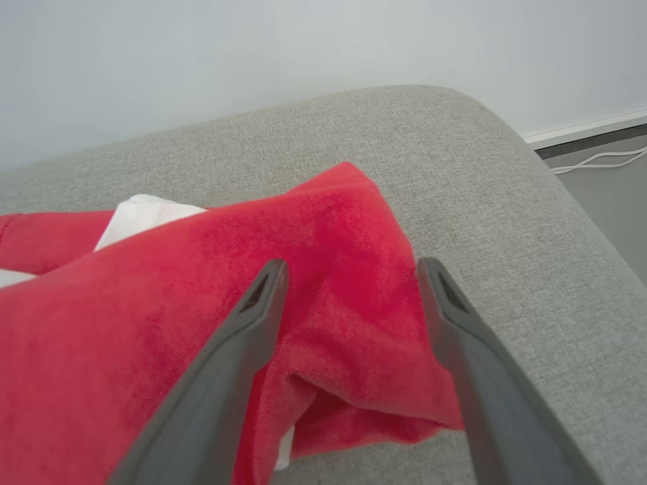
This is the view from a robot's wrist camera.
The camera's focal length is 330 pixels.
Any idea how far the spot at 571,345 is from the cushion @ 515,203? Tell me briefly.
Approximately 0.083 m.
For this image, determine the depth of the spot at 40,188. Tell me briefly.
The depth is 0.203 m.
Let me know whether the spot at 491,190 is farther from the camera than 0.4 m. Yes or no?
No.
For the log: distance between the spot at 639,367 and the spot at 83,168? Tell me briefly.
About 0.317 m.
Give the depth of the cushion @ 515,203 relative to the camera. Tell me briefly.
Approximately 0.190 m.
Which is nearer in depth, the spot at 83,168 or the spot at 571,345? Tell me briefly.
I'd say the spot at 571,345.
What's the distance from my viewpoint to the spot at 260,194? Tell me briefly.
0.190 m, roughly.
